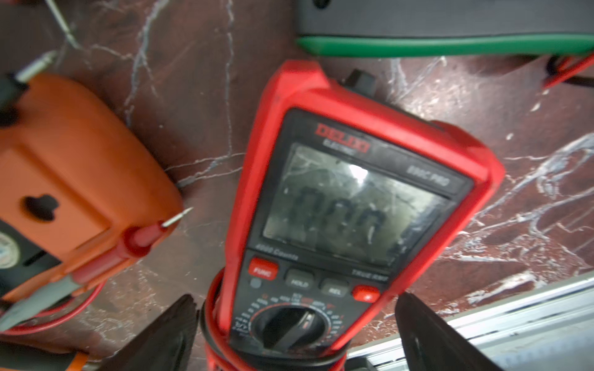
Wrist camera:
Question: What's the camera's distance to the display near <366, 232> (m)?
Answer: The camera is 0.072 m from the display near <366, 232>.

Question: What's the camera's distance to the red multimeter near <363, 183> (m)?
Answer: The camera is 0.064 m from the red multimeter near <363, 183>.

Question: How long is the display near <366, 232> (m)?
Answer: close to 0.052 m

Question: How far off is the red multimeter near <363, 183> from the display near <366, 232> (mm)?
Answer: Around 18 mm.

